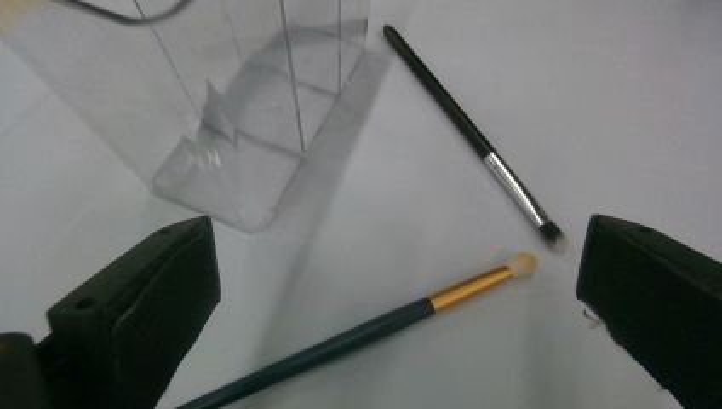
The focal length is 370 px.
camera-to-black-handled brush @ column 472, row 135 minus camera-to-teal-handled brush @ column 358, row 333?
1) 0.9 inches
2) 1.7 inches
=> 2) 1.7 inches
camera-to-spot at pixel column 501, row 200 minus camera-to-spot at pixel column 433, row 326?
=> 1.1 inches
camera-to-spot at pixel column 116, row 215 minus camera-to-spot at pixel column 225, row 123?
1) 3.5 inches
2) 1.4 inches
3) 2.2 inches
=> 3) 2.2 inches
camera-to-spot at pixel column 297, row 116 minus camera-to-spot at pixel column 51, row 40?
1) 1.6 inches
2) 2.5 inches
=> 2) 2.5 inches
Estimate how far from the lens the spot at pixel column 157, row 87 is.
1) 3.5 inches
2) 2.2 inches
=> 1) 3.5 inches
